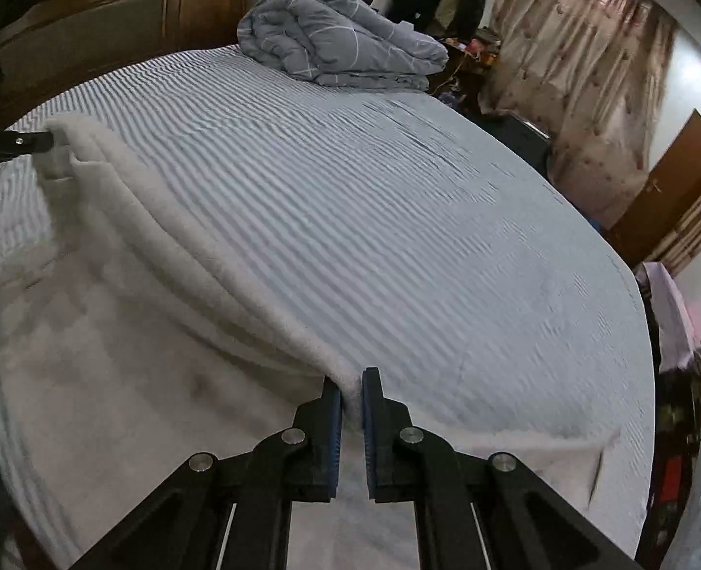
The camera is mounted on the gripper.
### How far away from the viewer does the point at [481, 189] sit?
656 mm

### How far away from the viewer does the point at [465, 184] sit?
635 mm

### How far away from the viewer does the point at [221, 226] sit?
343 mm

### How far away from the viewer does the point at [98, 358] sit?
193 mm

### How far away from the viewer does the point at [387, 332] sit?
332 mm

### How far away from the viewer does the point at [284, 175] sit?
439 mm

